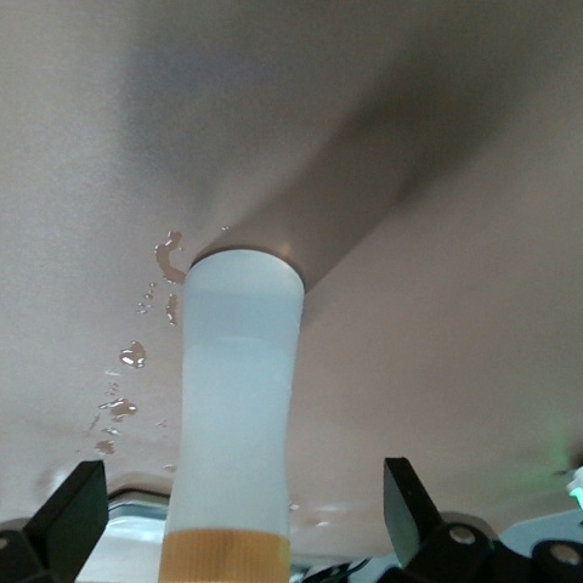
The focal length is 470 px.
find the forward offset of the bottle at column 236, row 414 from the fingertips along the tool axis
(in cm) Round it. 5
